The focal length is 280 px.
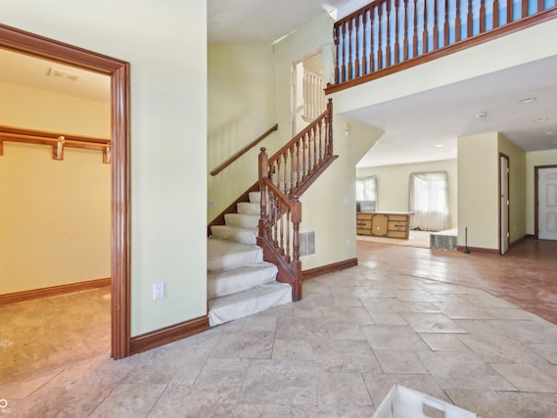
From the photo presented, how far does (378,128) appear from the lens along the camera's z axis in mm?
4929

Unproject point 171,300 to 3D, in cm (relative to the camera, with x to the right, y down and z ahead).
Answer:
(-83, 71, 225)

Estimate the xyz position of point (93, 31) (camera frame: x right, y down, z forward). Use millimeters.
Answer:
(-1202, -1156, 1912)

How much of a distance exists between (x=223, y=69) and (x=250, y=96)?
1.96 ft

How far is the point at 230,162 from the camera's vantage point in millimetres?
4573

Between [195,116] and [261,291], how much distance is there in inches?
70.4

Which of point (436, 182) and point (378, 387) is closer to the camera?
point (378, 387)

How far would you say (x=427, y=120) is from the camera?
4.43 metres

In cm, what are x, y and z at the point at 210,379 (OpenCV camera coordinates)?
(-41, 105, 176)

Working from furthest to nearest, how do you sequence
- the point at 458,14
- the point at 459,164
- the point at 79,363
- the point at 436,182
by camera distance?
the point at 436,182
the point at 459,164
the point at 458,14
the point at 79,363

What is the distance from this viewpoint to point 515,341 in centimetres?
211

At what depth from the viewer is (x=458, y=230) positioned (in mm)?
5850

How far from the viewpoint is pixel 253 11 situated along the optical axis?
403cm

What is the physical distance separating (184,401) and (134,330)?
755 millimetres

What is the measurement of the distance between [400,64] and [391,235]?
5464 millimetres

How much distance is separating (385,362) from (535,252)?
5.86 m

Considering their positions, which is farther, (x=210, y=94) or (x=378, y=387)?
(x=210, y=94)

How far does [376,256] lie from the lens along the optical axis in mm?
5400

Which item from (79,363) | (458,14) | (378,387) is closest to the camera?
(378,387)

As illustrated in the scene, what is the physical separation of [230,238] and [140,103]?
2229 mm

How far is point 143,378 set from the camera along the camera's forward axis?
179cm

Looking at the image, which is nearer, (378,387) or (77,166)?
(378,387)

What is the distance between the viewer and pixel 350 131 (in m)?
4.47
